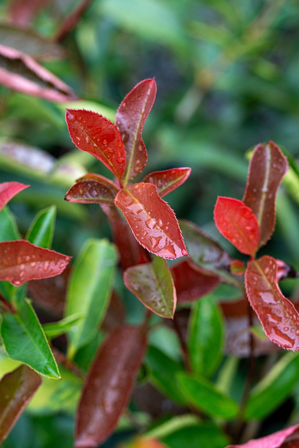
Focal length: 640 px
What does the green leaf at (89, 290) measure across? I need it in inches. Format: JSON
Answer: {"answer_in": 1.1}
Measure how far the curled leaf at (151, 221) and the green leaf at (89, 290) are from each other. I need it in inches. Format: JSON
Answer: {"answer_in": 5.3}
When you look at this picture and think about how far things are from the camera, which would you say is nearer, the green leaf at (89, 290) or the curled leaf at (151, 221)? Format: JSON
Answer: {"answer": "curled leaf"}
